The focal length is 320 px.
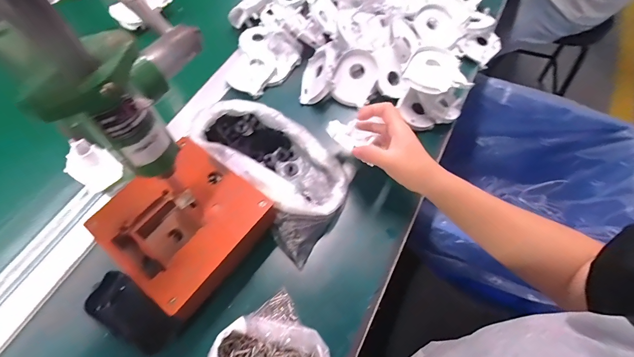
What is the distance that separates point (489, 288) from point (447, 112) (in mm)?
355

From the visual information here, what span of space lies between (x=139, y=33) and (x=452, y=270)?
2.432ft

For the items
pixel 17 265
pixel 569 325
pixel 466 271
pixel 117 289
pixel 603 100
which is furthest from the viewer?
pixel 603 100

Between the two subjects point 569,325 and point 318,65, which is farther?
point 318,65

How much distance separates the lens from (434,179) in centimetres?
37.7

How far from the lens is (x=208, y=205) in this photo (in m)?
0.370

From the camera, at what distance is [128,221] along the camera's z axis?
1.178 ft

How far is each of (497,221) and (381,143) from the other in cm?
16.9

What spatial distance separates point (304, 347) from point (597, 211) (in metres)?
0.667

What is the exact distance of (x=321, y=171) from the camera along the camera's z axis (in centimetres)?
45.6

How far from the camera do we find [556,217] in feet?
2.410

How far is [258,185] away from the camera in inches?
15.41

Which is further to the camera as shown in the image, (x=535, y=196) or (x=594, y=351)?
(x=535, y=196)

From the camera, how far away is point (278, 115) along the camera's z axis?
46.8 centimetres

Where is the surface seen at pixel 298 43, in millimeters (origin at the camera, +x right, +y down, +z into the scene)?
(-31, -221, 528)

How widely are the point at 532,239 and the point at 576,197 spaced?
486 millimetres

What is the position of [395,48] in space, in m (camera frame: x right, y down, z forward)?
(0.123, -0.203, 0.504)

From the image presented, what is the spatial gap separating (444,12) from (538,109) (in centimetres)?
36.4

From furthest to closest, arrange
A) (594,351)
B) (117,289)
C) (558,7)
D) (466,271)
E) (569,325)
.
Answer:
(558,7), (466,271), (117,289), (569,325), (594,351)

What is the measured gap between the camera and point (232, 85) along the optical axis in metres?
0.515

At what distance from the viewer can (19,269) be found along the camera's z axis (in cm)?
47.3

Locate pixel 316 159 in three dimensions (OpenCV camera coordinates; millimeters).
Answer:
(0, -27, 462)

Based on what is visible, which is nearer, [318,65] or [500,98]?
[318,65]
